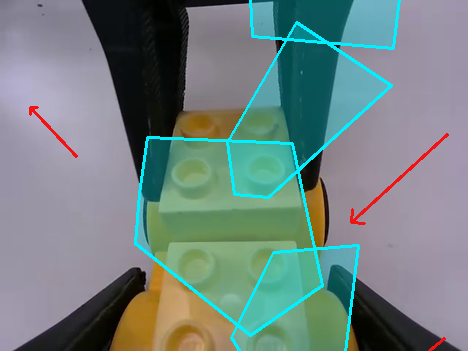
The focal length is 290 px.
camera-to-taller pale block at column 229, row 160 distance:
7.2 centimeters.
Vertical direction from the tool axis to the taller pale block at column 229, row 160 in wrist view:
Up.
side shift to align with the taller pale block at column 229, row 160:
0.2 centimeters to the left.
